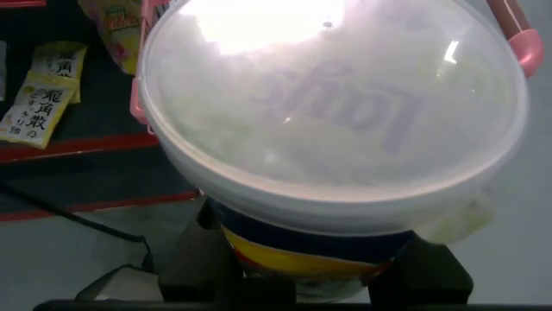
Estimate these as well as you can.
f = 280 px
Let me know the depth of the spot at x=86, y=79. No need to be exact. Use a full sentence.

Looking through the camera, the spot at x=86, y=79 is about 74cm away.

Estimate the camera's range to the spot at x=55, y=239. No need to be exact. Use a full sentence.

The camera sees the spot at x=55, y=239 at a depth of 105cm.

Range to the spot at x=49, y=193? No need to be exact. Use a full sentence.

The photo places the spot at x=49, y=193 at a depth of 103cm.

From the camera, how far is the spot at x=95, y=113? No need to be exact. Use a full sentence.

From the lens, the spot at x=95, y=113 is about 71cm away.

